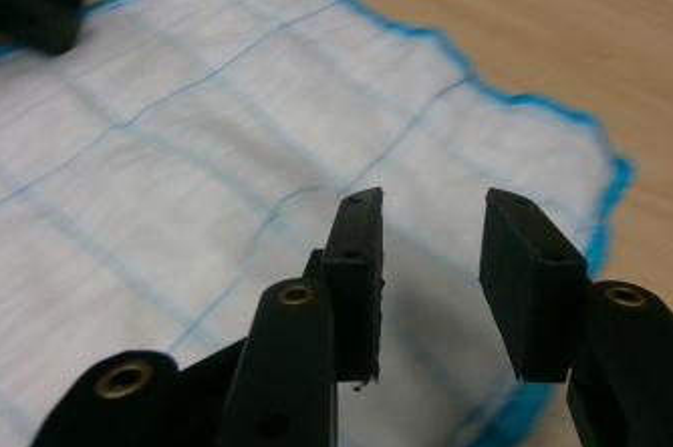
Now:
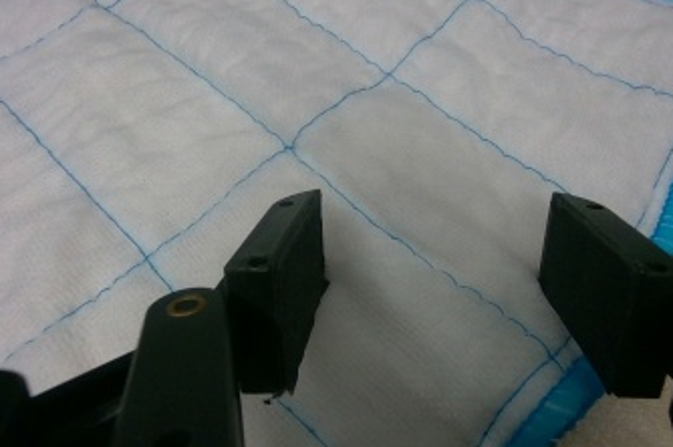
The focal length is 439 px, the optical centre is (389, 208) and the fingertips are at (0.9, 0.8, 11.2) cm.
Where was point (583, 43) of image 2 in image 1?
[503, 163]
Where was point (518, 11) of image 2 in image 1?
[455, 133]
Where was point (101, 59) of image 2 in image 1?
[123, 171]
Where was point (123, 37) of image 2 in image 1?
[140, 151]
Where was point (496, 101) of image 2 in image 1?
[434, 214]
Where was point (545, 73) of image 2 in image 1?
[472, 190]
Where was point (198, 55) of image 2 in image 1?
[198, 159]
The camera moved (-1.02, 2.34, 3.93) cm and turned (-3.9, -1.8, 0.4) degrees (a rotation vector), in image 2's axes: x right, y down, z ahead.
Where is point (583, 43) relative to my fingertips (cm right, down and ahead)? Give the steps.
In image 1: (503, 163)
Lens distortion: small
With the camera's turn undone = (503, 163) rotated by (3.9, 1.8, -0.4) degrees = (519, 131)
Parallax in y = 131 − 43 = 88 px
Pixels from centre = 131 − 208 = -77 px
Depth = (focal length × move down − pixels from centre × move ahead) / parallax = (439 × 2.34 − (-77) × 3.93) / 88 = (1027.26 − (-302.61)) / 88 = 1329.87 / 88 = 15.1 cm
Right of the camera = (x − centre x) × depth / focal length = (583 − 389) × 15.1 / 439 = 6.7 cm
Down from the camera = (y − centre y) × depth / focal length = (43 − 208) × 15.1 / 439 = -5.7 cm
Offset = (right, down, depth) − fingertips = (6.7, -5.7, 15.1) − (0.9, 0.8, 11.2) = (5.8, -6.5, 3.9) cm
Between the fingers? no
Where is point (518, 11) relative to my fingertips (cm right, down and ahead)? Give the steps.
In image 1: (455, 133)
Lens distortion: small
With the camera's turn undone = (455, 133) rotated by (3.9, 1.8, -0.4) degrees = (470, 101)
Parallax in y = 101 − 11 = 90 px
Pixels from centre = 101 − 208 = -107 px
Depth = (focal length × move down − pixels from centre × move ahead) / parallax = (439 × 2.34 − (-107) × 3.93) / 90 = (1027.26 − (-420.51)) / 90 = 1447.77 / 90 = 16.1 cm
Right of the camera = (x − centre x) × depth / focal length = (518 − 389) × 16.1 / 439 = 4.7 cm
Down from the camera = (y − centre y) × depth / focal length = (11 − 208) × 16.1 / 439 = -7.2 cm
Offset = (right, down, depth) − fingertips = (4.7, -7.2, 16.1) − (0.9, 0.8, 11.2) = (3.8, -8.0, 4.9) cm
Between the fingers? no
